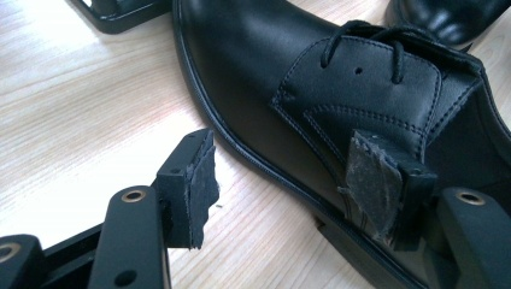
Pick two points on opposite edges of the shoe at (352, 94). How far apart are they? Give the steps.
Physical size ~ 10.7 cm
Edges: (273, 175), (417, 30)
Apparent size = sqrt((417 - 273)**2 + (175 - 30)**2) = 204 px
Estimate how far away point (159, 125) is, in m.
0.180
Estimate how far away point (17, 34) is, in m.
0.181
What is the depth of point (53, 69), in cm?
17.8
